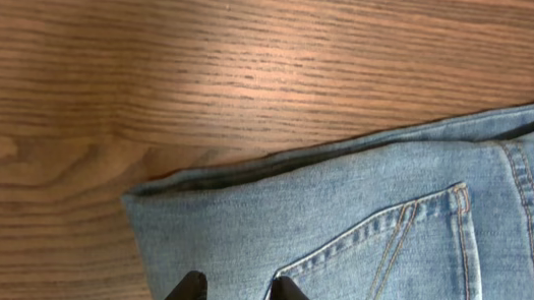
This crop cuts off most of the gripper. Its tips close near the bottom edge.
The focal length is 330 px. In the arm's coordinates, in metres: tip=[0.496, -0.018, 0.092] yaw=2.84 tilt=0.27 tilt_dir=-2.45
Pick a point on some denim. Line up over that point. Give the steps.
Denim: pixel (406, 218)
Where the gripper would land: (214, 193)
Error right in the picture ≈ 0.123 m
Error up in the picture ≈ -0.021 m
Picture right, in the arm's axes = (cos(yaw), sin(yaw)) = (cos(2.84), sin(2.84)) = (-0.955, 0.297)
Picture up, in the arm's axes = (-sin(yaw), cos(yaw)) = (-0.297, -0.955)
Move = error right × picture right + error up × picture up = 0.123 × (-0.955, 0.297) + (-0.021) × (-0.297, -0.955) = (-0.111, 0.057) m
Target = tip + move = (0.496, -0.018) + (-0.111, 0.057) = (0.385, 0.039) m
Distance to move = √((-0.111)² + 0.057²) = 0.125 m
Already lined up (within 0.02 m)? 0.125 ≥ 0.02, so no
